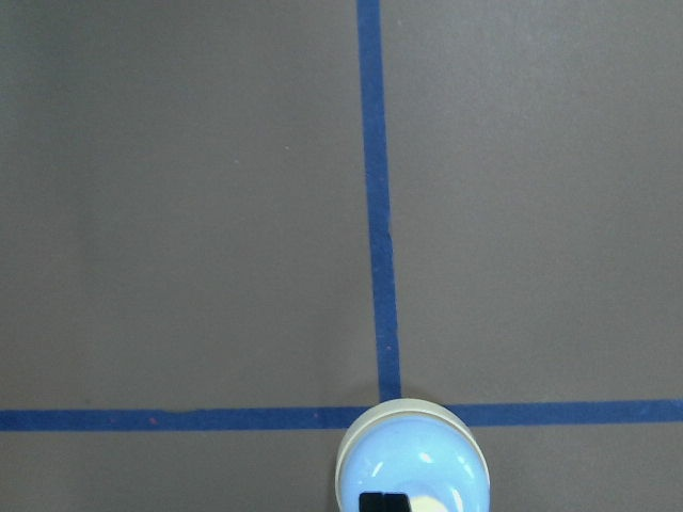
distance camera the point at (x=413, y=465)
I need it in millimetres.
185 millimeters.
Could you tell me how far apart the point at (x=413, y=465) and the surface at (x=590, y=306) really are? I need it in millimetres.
104 millimeters.
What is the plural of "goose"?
geese
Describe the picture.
A grey surface is marked with blue lines, and a round, pale object with a light blue inside is partly visible at the bottom edge.
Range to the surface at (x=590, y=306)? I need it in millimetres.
215 millimeters.
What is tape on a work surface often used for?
marking out areas
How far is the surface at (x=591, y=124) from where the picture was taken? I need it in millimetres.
214 millimeters.
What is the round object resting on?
a grey surface with blue lines
